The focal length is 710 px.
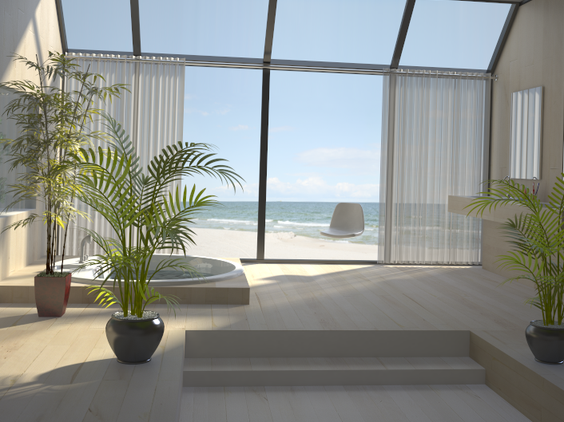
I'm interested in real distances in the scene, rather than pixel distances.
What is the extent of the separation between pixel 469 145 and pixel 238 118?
418 inches

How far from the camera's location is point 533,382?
377 centimetres

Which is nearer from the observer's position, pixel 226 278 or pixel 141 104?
pixel 226 278

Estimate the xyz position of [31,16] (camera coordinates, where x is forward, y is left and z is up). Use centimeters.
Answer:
(578, 207, 161)

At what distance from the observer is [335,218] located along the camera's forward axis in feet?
23.9

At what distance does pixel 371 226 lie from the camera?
58.3 feet

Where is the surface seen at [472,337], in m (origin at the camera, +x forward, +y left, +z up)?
(4.61, -1.23, -0.81)

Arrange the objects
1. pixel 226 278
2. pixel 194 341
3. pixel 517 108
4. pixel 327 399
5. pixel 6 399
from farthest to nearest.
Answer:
pixel 517 108, pixel 226 278, pixel 194 341, pixel 327 399, pixel 6 399

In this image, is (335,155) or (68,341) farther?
(335,155)

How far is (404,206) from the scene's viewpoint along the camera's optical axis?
754 centimetres

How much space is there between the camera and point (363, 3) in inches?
686

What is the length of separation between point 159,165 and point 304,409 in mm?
1521

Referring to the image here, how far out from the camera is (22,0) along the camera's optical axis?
5490 mm

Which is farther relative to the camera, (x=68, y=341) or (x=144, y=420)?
(x=68, y=341)

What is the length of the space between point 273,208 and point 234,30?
4563 millimetres

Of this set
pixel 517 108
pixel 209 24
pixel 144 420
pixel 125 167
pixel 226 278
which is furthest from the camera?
pixel 209 24

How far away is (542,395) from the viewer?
3658mm

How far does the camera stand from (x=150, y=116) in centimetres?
713

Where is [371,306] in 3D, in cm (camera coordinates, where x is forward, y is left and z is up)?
(535, -67, -71)

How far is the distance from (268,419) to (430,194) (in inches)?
171

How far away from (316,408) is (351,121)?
14233mm

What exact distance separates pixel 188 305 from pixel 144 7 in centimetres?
1318

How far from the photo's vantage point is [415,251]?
24.9 ft
